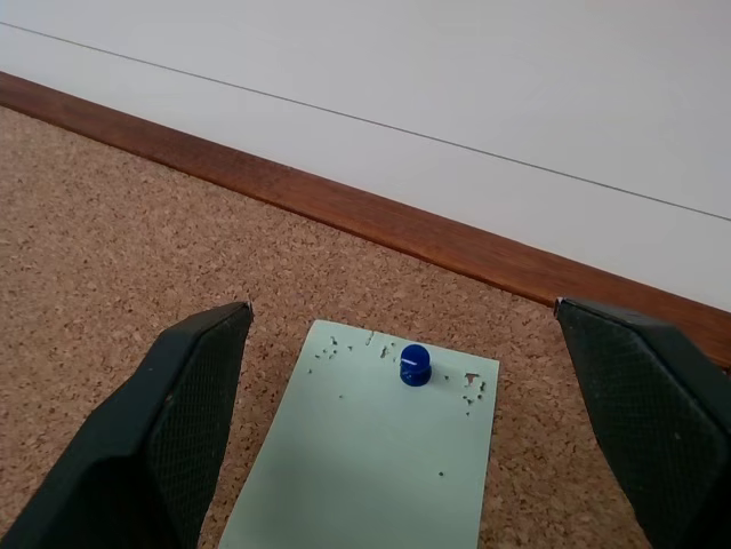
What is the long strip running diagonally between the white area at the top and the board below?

A reddish-brown wooden edge

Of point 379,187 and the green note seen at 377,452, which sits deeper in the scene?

point 379,187

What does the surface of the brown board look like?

It has a speckled, grainy texture in shades of brown, like cork.

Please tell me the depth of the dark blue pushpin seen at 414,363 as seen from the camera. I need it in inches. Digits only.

4.3

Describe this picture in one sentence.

A pale green piece of paper with a blue pushpin and several small holes is on a wood-edged cork board, with two dark gripper fingers on either side and a plain white surface above.

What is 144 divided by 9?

144 divided by 9 is 16.

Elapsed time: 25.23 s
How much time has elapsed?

25.23 seconds

